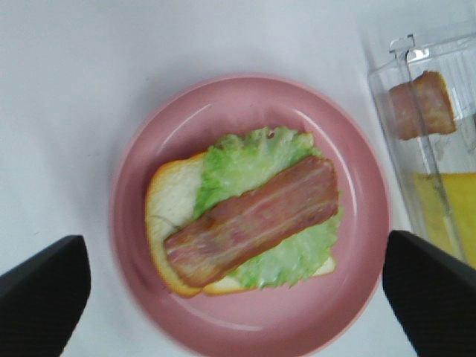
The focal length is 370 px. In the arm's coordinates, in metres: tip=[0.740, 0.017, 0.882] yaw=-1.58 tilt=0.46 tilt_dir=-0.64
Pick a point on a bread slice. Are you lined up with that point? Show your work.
Bread slice: at (174, 185)
Going straight down, the gripper lands at: (177, 209)
Error right in the picture ≈ -0.002 m
Error up in the picture ≈ 0.017 m
Picture right, in the arm's axes = (cos(yaw), sin(yaw)) = (cos(-1.58), sin(-1.58)) = (-0.009, -1.000)
Picture up, in the arm's axes = (-sin(yaw), cos(yaw)) = (1.000, -0.009)
Move = error right · picture right + error up · picture up = -0.002 · (-0.009, -1.000) + 0.017 · (1.000, -0.009) = (0.017, 0.002) m
Goal = tip + move = (0.740, 0.017) + (0.017, 0.002) = (0.757, 0.019) m
Length of the move = √(0.017² + 0.002²) = 0.017 m
Lined up (within 0.02 m)? 0.017 < 0.02, so yes
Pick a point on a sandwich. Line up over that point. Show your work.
Sandwich: at (243, 215)
Going straight down, the gripper lands at: (177, 209)
Error right in the picture ≈ 0.044 m
Error up in the picture ≈ -0.004 m
Picture right, in the arm's axes = (cos(yaw), sin(yaw)) = (cos(-1.58), sin(-1.58)) = (-0.009, -1.000)
Picture up, in the arm's axes = (-sin(yaw), cos(yaw)) = (1.000, -0.009)
Move = error right · picture right + error up · picture up = 0.044 · (-0.009, -1.000) + (-0.004) · (1.000, -0.009) = (-0.004, -0.044) m
Goal = tip + move = (0.740, 0.017) + (-0.004, -0.044) = (0.736, -0.027) m
Length of the move = √((-0.004)² + (-0.044)²) = 0.044 m
Lined up already (within 0.02 m)? 0.044 ≥ 0.02, so no
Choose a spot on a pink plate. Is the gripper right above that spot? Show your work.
Pink plate: at (281, 321)
Going straight down, the gripper lands at: (177, 209)
Error right in the picture ≈ 0.082 m
Error up in the picture ≈ -0.087 m
Picture right, in the arm's axes = (cos(yaw), sin(yaw)) = (cos(-1.58), sin(-1.58)) = (-0.009, -1.000)
Picture up, in the arm's axes = (-sin(yaw), cos(yaw)) = (1.000, -0.009)
Move = error right · picture right + error up · picture up = 0.082 · (-0.009, -1.000) + (-0.087) · (1.000, -0.009) = (-0.088, -0.081) m
Goal = tip + move = (0.740, 0.017) + (-0.088, -0.081) = (0.652, -0.064) m
Length of the move = √((-0.088)² + (-0.081)²) = 0.120 m
Lined up (within 0.02 m)? 0.120 ≥ 0.02, so no
